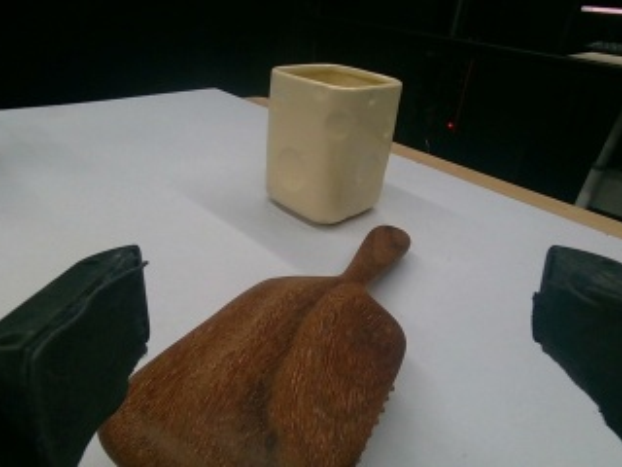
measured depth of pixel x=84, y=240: 11 inches
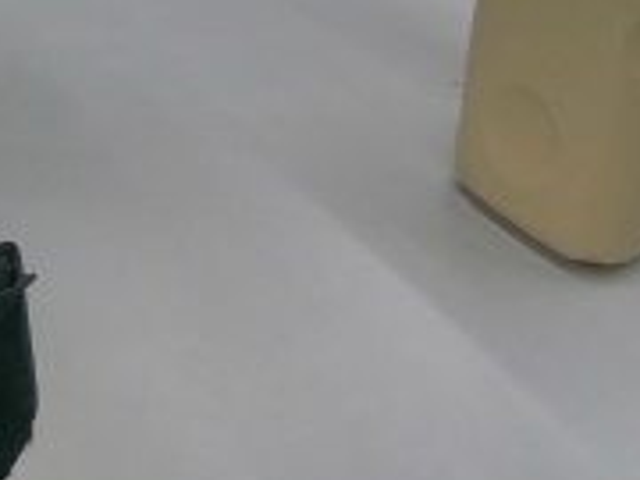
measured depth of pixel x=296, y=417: 8 inches
